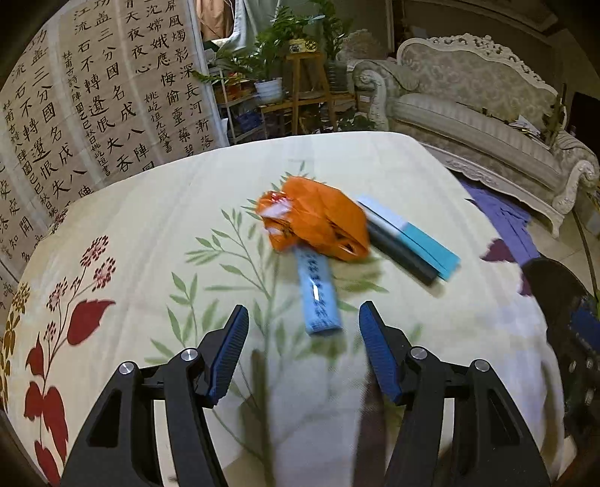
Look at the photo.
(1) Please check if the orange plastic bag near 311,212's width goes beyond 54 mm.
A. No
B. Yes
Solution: A
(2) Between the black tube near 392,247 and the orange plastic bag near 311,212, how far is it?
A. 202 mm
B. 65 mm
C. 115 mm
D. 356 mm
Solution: B
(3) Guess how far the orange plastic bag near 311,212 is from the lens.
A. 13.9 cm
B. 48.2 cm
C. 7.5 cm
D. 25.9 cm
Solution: A
